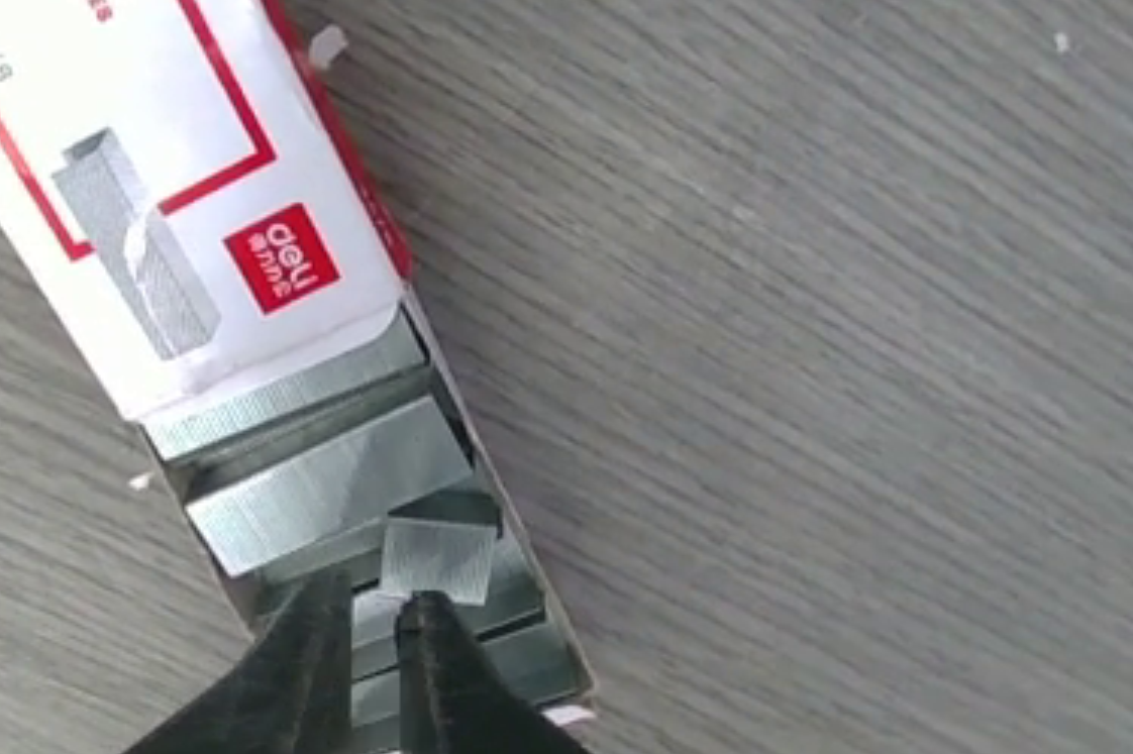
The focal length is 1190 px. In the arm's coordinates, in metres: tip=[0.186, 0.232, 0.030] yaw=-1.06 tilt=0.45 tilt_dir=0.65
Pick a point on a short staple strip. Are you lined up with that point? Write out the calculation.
Short staple strip: pixel (440, 558)
Spot straight below the gripper: (374, 582)
Error right in the image: about 0.009 m
Error up in the image: about 0.004 m
Image right, in the arm's axes = (cos(yaw), sin(yaw)) = (cos(-1.06), sin(-1.06)) = (0.489, -0.872)
Image up, in the arm's axes = (-sin(yaw), cos(yaw)) = (0.872, 0.489)
Move = error right * image right + error up * image up = 0.009 * (0.489, -0.872) + 0.004 * (0.872, 0.489) = (0.008, -0.006) m
New position = tip + move = (0.186, 0.232) + (0.008, -0.006) = (0.194, 0.226) m
Length of the move = sqrt(0.008^2 + (-0.006)^2) = 0.010 m
Lined up (within 0.02 m)? 0.010 < 0.02, so yes
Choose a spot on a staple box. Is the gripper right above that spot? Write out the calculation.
Staple box: pixel (71, 77)
Spot straight below the gripper: (374, 582)
Error right in the image: about -0.032 m
Error up in the image: about 0.064 m
Image right, in the arm's axes = (cos(yaw), sin(yaw)) = (cos(-1.06), sin(-1.06)) = (0.489, -0.872)
Image up, in the arm's axes = (-sin(yaw), cos(yaw)) = (0.872, 0.489)
Move = error right * image right + error up * image up = -0.032 * (0.489, -0.872) + 0.064 * (0.872, 0.489) = (0.040, 0.059) m
New position = tip + move = (0.186, 0.232) + (0.040, 0.059) = (0.226, 0.291) m
Length of the move = sqrt(0.040^2 + 0.059^2) = 0.071 m
Lined up (within 0.02 m)? 0.071 >= 0.02, so no
